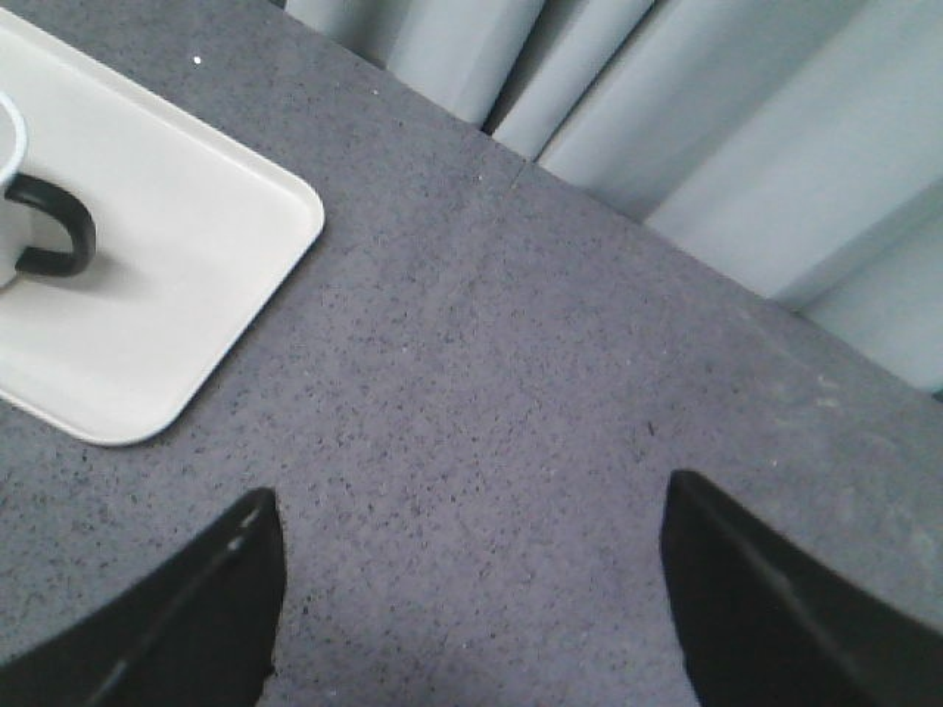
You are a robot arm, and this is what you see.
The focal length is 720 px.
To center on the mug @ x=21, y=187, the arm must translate left.
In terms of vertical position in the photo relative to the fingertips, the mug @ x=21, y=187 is further up.
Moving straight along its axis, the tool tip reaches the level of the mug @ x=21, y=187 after 9.4in.
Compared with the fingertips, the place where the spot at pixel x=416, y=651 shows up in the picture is lower.
